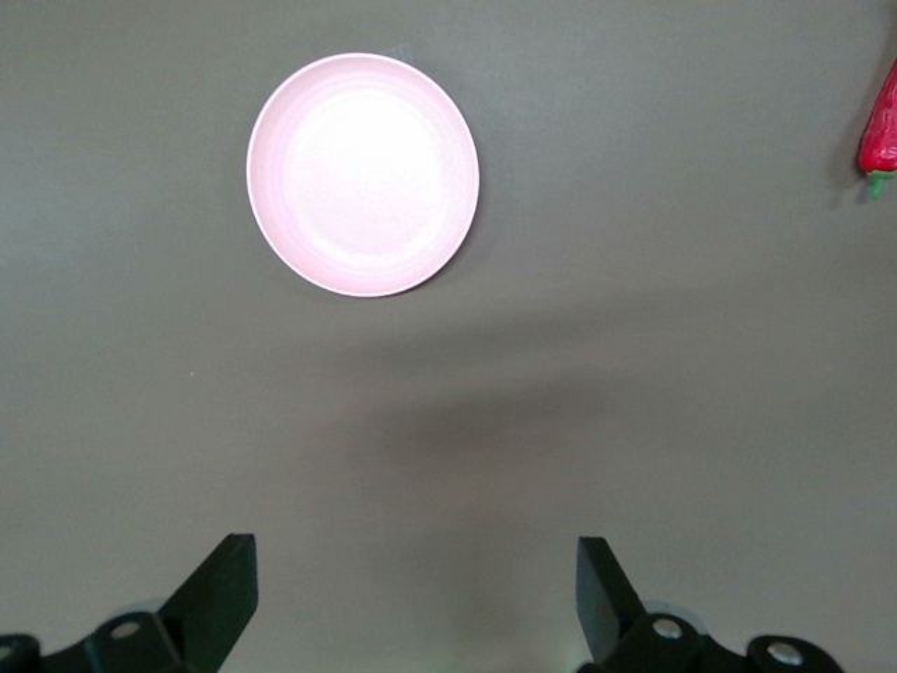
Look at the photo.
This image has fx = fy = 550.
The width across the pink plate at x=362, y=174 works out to 194 mm.
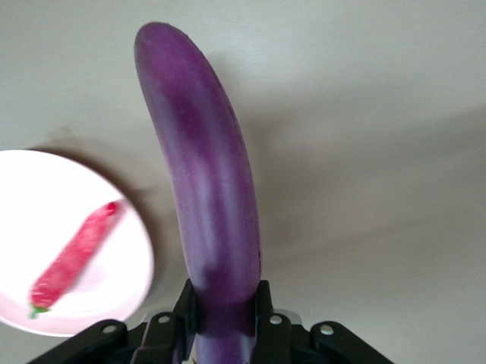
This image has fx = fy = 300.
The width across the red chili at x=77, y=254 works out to 26 mm.
